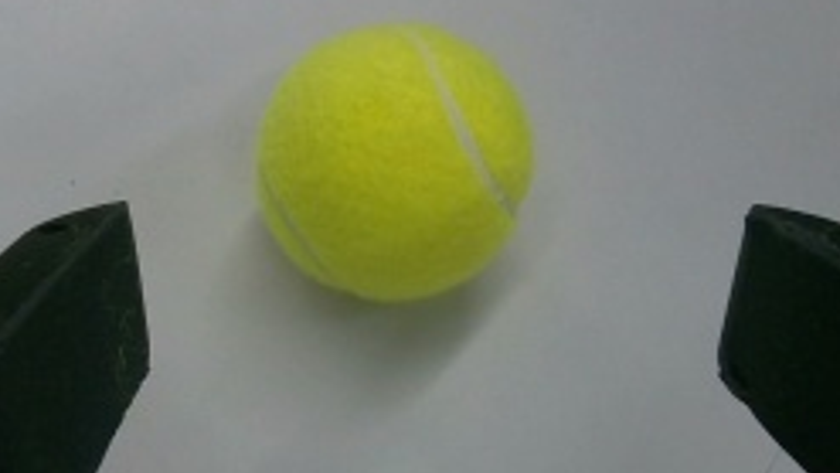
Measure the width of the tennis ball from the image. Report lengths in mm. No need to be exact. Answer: 62mm.
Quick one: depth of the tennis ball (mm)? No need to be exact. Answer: 155mm.
